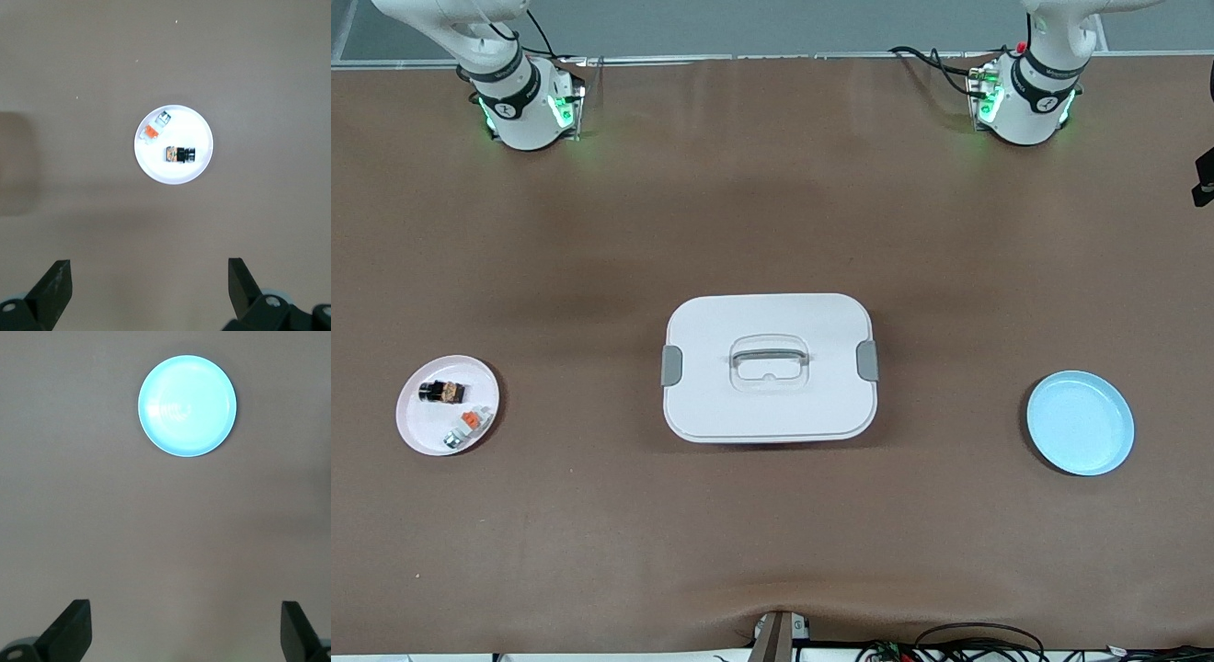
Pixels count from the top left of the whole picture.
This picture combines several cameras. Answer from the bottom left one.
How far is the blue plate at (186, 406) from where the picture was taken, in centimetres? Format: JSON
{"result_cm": 61.6}
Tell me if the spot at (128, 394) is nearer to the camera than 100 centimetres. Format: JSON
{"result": true}
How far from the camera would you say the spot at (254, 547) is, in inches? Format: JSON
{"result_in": 25.9}
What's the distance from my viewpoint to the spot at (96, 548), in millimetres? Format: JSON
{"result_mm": 712}
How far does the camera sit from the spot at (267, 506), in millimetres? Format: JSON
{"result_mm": 638}
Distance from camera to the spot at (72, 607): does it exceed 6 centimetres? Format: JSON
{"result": true}
